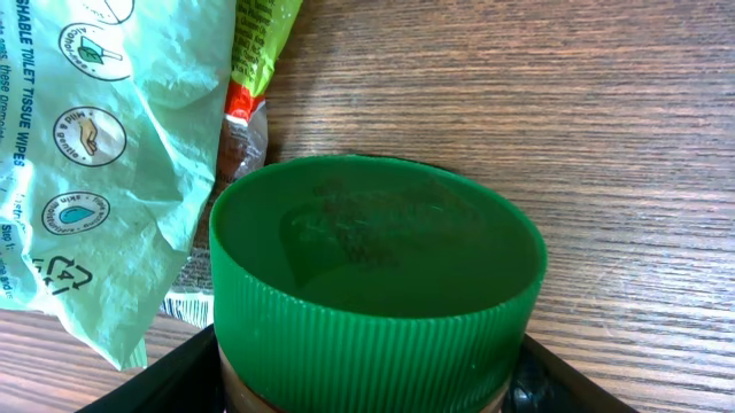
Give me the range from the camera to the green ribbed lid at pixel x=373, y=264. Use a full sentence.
The range from the camera to the green ribbed lid at pixel x=373, y=264 is 7.0 centimeters.
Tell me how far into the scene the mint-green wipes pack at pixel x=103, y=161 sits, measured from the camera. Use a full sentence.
From the viewpoint of this photo, the mint-green wipes pack at pixel x=103, y=161 is 8.3 centimeters away.
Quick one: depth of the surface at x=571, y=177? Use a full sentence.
Measured from the camera, the surface at x=571, y=177 is 9.7 centimeters away.
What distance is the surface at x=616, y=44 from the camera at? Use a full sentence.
The distance between the lens and the surface at x=616, y=44 is 8.3 centimeters.
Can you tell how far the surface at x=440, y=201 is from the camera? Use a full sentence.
The camera sees the surface at x=440, y=201 at a depth of 9.5 centimeters.
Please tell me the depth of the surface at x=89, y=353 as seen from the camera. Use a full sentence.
The surface at x=89, y=353 appears at a camera distance of 19.1 centimeters.
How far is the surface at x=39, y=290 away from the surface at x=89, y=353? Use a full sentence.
The distance separating the surface at x=39, y=290 and the surface at x=89, y=353 is roughly 13.6 centimeters.
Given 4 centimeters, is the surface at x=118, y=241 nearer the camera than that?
Nope
